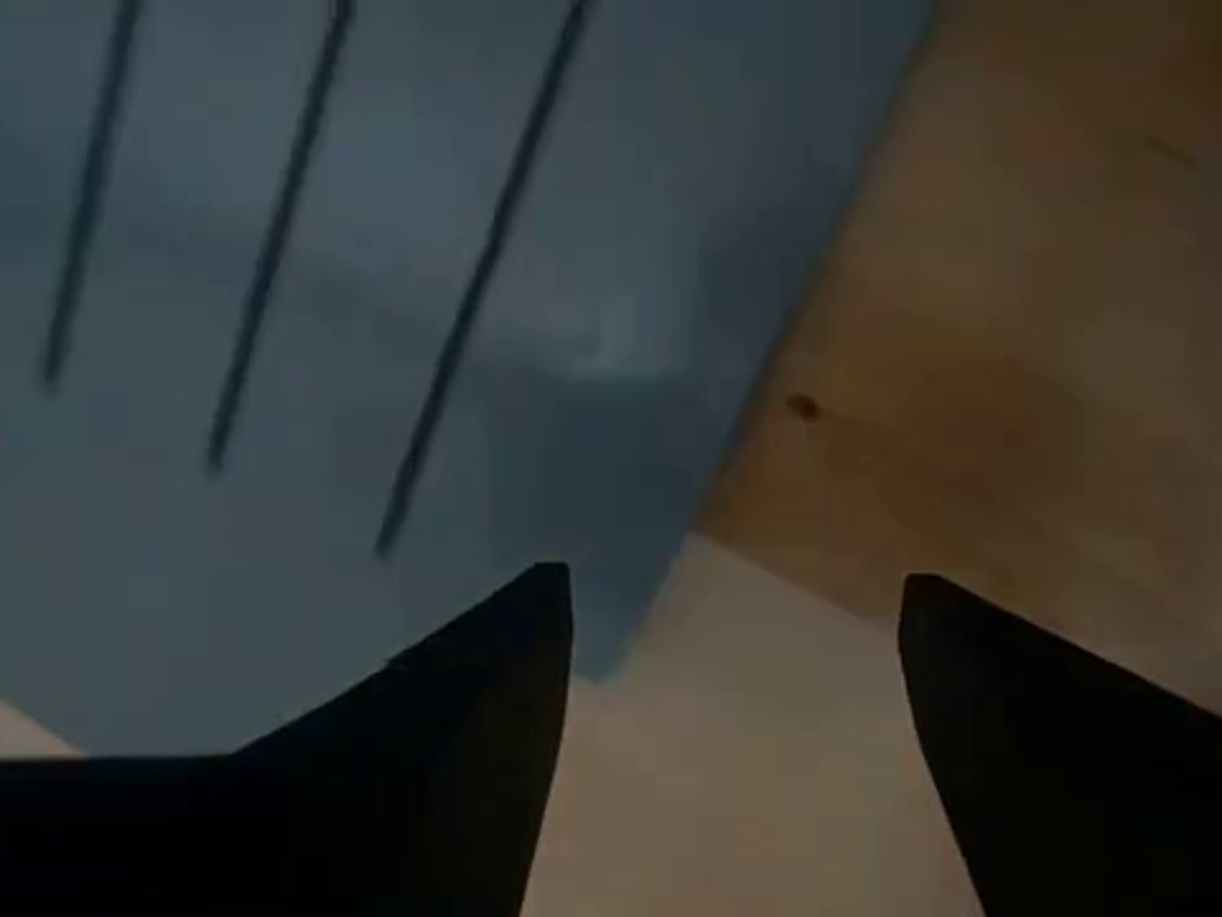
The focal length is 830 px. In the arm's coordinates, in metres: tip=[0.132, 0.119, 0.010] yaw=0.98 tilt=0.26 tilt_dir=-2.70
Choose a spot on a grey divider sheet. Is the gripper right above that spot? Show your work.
Grey divider sheet: pixel (156, 594)
Going straight down, the gripper lands at: (755, 561)
Offset right in the picture: about -0.103 m
Offset up in the picture: about -0.013 m
Picture right, in the arm's axes = (cos(yaw), sin(yaw)) = (cos(0.98), sin(0.98)) = (0.557, 0.830)
Picture up, in the arm's axes = (-sin(yaw), cos(yaw)) = (-0.830, 0.557)
Move = offset right * picture right + offset up * picture up = -0.103 * (0.557, 0.830) + (-0.013) * (-0.830, 0.557) = (-0.047, -0.093) m
Goal = tip + move = (0.132, 0.119) + (-0.047, -0.093) = (0.085, 0.026) m
Length of the move = sqrt((-0.047)^2 + (-0.093)^2) = 0.104 m
Lined up (within 0.02 m)? 0.104 >= 0.02, so no
